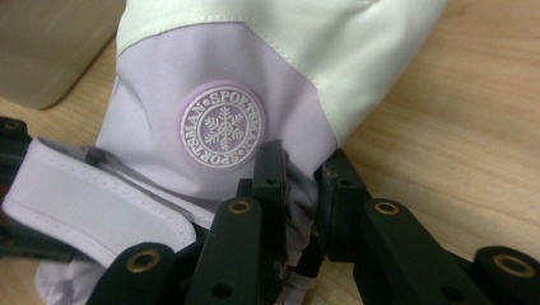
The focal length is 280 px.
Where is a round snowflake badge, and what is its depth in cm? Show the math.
Pixel: (223, 127)
Endpoints: (196, 159), (249, 92)
Size in pixels = sqrt((249 - 196)^2 + (159 - 92)^2) = 85 px
Real size ≈ 2.8 cm
Depth = focal length * real size / size in pixels = 280 * 2.8 / 85 = 9.2 cm
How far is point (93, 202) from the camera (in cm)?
8.7
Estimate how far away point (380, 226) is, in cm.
6.4
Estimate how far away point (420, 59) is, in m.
0.15
